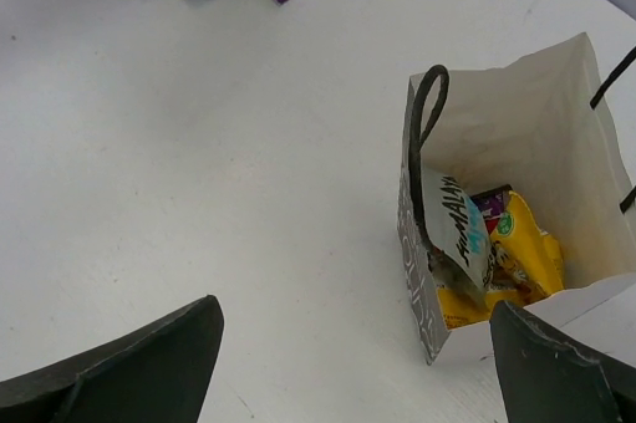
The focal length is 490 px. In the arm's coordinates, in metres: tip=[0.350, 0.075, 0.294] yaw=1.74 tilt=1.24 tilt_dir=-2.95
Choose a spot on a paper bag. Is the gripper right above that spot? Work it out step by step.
Paper bag: pixel (527, 125)
Where the gripper would land: (382, 390)
Error right in the picture ~ 0.094 m
Error up in the picture ~ 0.147 m
Picture right, in the arm's axes = (cos(yaw), sin(yaw)) = (cos(1.74), sin(1.74)) = (-0.168, 0.986)
Picture up, in the arm's axes = (-sin(yaw), cos(yaw)) = (-0.986, -0.168)
Move = error right * picture right + error up * picture up = 0.094 * (-0.168, 0.986) + 0.147 * (-0.986, -0.168) = (-0.161, 0.068) m
New position = tip + move = (0.350, 0.075) + (-0.161, 0.068) = (0.189, 0.143) m
Length of the move = sqrt((-0.161)**2 + 0.068**2) = 0.175 m
Lined up (within 0.02 m)? 0.175 >= 0.02, so no
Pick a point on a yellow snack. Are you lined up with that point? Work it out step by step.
Yellow snack: pixel (529, 259)
Where the gripper would land: (382, 390)
Error right in the picture ~ 0.087 m
Error up in the picture ~ 0.058 m
Picture right, in the arm's axes = (cos(yaw), sin(yaw)) = (cos(1.74), sin(1.74)) = (-0.168, 0.986)
Picture up, in the arm's axes = (-sin(yaw), cos(yaw)) = (-0.986, -0.168)
Move = error right * picture right + error up * picture up = 0.087 * (-0.168, 0.986) + 0.058 * (-0.986, -0.168) = (-0.072, 0.076) m
New position = tip + move = (0.350, 0.075) + (-0.072, 0.076) = (0.278, 0.151) m
Length of the move = sqrt((-0.072)**2 + 0.076**2) = 0.105 m
Lined up (within 0.02 m)? 0.105 >= 0.02, so no
